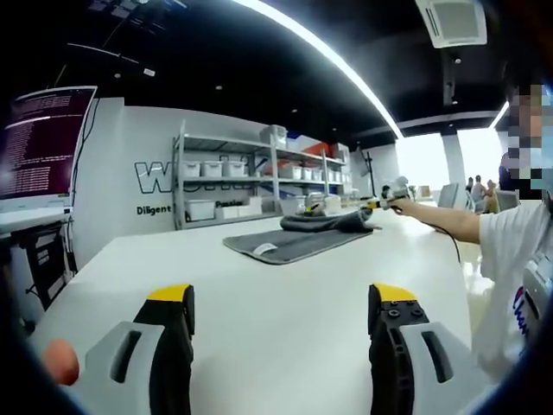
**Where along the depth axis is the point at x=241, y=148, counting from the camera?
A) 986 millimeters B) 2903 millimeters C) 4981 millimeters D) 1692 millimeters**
B)

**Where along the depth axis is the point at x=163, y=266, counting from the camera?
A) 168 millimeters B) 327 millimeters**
B)

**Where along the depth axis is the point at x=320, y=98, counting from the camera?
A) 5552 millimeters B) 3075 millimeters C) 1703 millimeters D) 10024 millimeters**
B)

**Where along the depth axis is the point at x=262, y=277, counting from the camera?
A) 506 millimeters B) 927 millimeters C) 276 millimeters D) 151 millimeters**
C)

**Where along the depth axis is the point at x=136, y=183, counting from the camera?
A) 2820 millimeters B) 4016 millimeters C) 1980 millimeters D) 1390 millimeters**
C)

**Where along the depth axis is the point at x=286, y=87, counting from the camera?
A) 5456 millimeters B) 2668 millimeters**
B)

